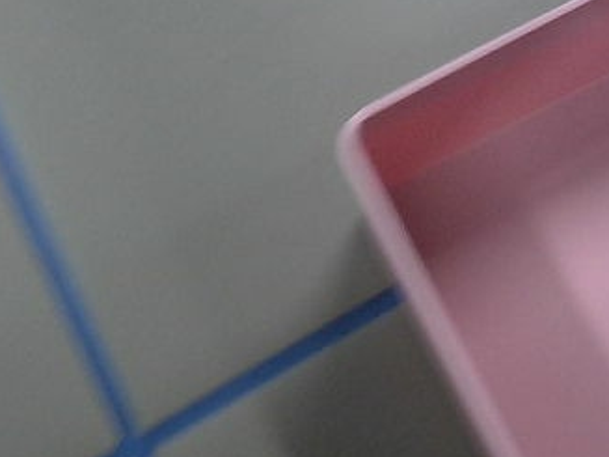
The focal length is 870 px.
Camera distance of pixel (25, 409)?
16.4 in

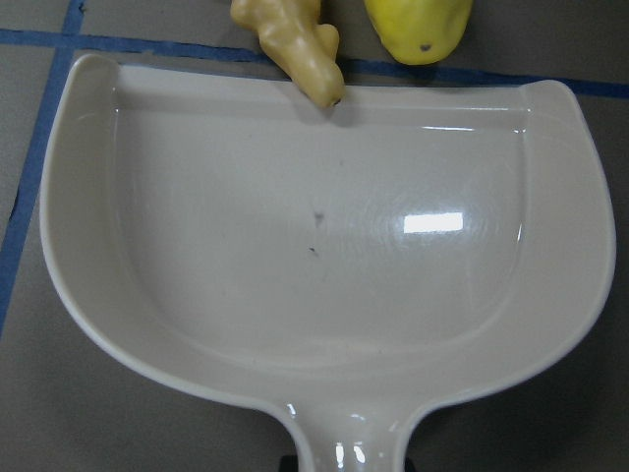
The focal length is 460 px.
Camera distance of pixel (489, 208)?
8.9 in

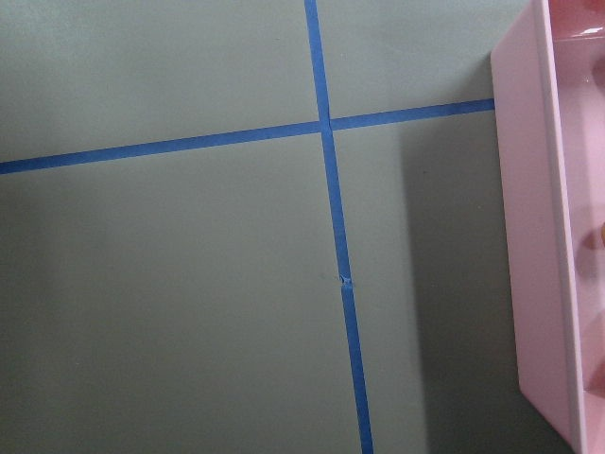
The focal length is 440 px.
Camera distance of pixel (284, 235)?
14.8 in

